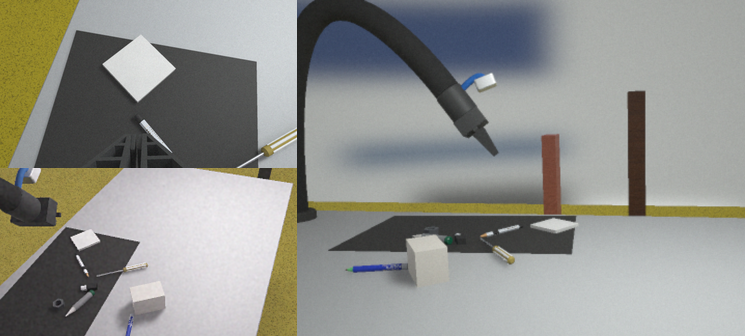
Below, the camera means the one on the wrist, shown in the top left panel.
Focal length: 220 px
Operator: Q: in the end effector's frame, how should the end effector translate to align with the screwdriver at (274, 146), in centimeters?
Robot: right: 16.5; down: 8.3
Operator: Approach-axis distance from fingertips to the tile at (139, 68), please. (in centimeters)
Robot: 18.9
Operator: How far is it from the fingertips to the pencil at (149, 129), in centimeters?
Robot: 15.4
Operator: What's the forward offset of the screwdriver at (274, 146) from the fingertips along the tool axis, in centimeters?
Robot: 13.1
